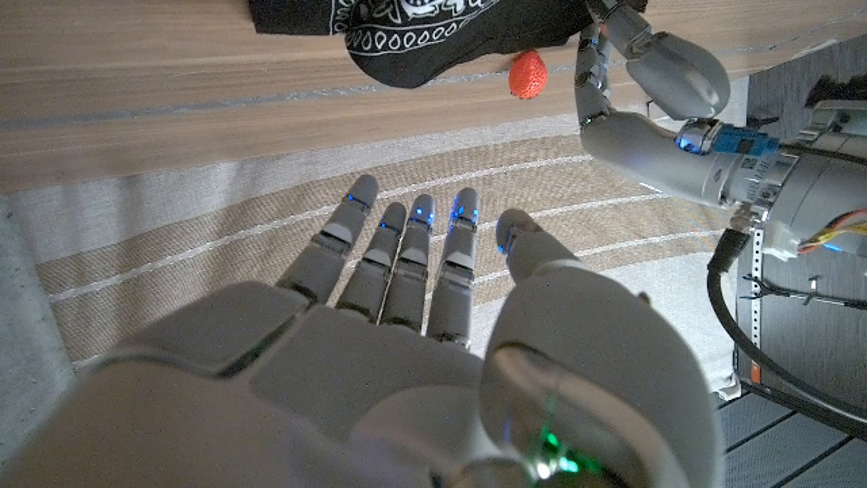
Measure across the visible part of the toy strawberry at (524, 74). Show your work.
Real size ≈ 4.4 cm
Edge pixels: (508, 74), (547, 74)
Size in the image = 547 - 508 = 39 px
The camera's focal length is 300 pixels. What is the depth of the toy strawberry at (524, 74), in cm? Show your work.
Distance = focal length × real size / size in the image = 300 × 4.4 / 39 = 33.8 cm
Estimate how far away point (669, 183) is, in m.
0.232
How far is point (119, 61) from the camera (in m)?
0.217
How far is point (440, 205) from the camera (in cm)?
65.1
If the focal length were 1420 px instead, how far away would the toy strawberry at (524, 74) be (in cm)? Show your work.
Distance = focal length × real size / size in the image = 1420 × 4.4 / 39 = 160.2 cm
